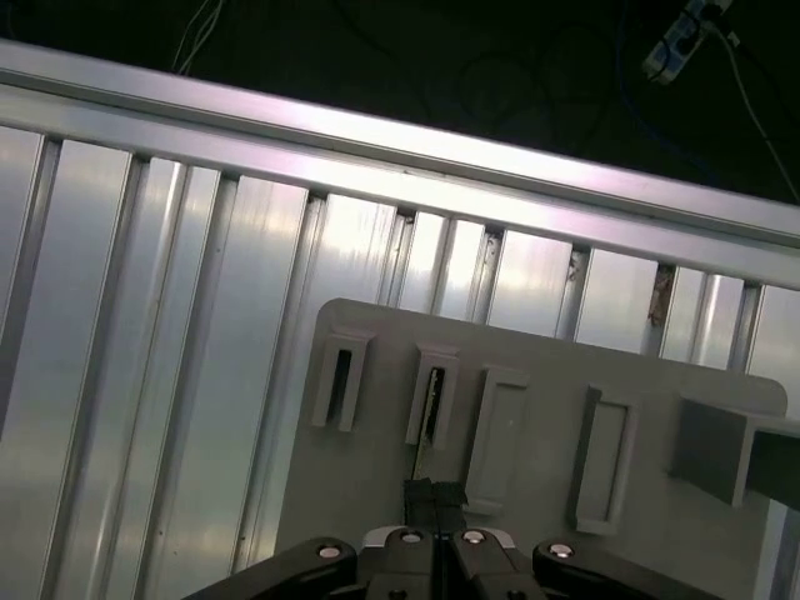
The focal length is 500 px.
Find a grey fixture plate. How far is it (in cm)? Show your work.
Location: (559, 436)
Edge pixels: (299, 422), (766, 507)
Size in the image = sqrt((766 - 299)**2 + (507 - 422)**2) = 475 px
Physical size ~ 20.6 cm
Distance from the camera = focal length * physical size / size in the image = 500 * 20.6 / 475 = 21.7 cm
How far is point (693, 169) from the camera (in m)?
1.061
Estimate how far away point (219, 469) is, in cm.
21.6
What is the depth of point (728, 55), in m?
1.063
